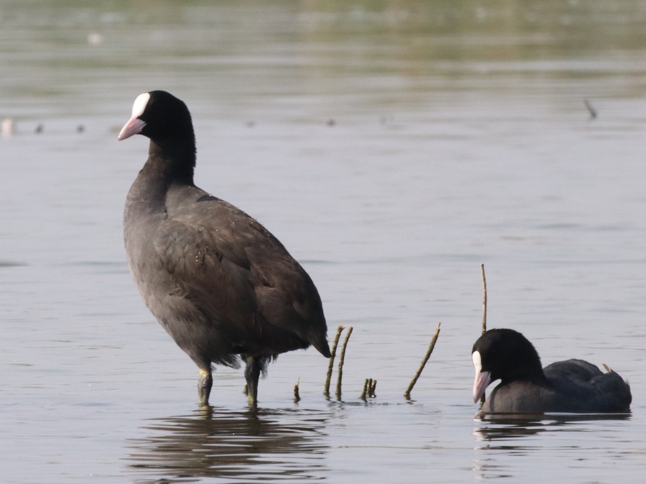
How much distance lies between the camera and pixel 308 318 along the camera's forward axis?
17.1 m

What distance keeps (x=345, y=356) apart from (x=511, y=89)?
41948mm

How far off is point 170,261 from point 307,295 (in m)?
0.83

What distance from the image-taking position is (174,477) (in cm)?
1449

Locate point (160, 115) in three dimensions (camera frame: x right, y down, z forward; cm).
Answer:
(-99, -77, 1910)

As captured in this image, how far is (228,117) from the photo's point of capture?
52223 mm

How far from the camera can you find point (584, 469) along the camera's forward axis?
14.4m

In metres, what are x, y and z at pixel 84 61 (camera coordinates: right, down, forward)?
(-5.94, -4.50, 78.58)

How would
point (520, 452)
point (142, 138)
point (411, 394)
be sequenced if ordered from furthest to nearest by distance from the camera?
point (142, 138)
point (411, 394)
point (520, 452)

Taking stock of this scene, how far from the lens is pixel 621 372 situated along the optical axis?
19167 mm

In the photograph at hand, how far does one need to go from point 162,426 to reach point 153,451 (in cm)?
127

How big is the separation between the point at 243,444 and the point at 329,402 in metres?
1.96

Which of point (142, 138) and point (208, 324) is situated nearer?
point (208, 324)

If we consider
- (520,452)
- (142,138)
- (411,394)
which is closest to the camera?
(520,452)

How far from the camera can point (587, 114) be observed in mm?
51363

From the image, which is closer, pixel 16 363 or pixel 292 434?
pixel 292 434

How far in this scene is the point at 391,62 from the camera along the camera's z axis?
3009 inches

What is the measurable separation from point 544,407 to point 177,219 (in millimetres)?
2356

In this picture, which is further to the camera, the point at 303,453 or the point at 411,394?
the point at 411,394

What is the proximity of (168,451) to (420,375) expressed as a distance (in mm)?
3531

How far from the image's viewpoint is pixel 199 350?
17690 millimetres

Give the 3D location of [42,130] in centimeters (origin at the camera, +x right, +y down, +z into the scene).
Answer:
(-438, -174, 4917)

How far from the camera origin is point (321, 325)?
1714cm
